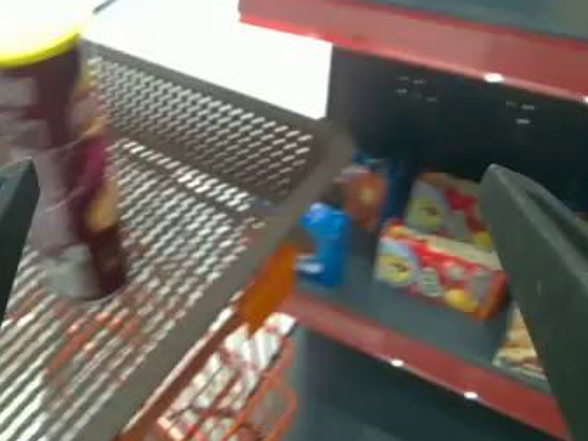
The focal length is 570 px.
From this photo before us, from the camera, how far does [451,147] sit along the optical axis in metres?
0.808

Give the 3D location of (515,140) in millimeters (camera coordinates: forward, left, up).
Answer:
(765, -275, 101)

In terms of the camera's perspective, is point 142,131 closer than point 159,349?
No

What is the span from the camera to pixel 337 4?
1.687 feet

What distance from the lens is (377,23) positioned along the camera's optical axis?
0.509 metres

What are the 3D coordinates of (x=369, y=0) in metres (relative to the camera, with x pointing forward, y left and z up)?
(0.508, -0.063, 0.192)

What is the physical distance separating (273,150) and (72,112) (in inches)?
7.95

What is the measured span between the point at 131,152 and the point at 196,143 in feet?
0.230

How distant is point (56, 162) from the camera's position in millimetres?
317

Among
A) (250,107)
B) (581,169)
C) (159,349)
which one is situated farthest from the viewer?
(581,169)

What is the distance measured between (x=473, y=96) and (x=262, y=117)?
0.382 meters

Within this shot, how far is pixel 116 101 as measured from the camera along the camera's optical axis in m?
0.534

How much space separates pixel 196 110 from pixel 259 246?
181 mm

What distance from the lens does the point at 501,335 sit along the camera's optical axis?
0.804 m

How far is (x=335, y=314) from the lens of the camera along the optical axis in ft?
2.676

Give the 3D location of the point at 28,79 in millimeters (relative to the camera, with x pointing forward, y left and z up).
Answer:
(274, 136, 72)

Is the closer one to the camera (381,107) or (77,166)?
(77,166)

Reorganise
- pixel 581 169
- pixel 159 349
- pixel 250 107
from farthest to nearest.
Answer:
pixel 581 169, pixel 250 107, pixel 159 349

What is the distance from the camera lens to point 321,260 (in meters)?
0.798

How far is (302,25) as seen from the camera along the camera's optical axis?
53.0 cm

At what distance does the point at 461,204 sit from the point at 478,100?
0.137 m

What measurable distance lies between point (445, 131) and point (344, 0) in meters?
0.331

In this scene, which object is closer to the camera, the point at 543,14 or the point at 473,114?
the point at 543,14
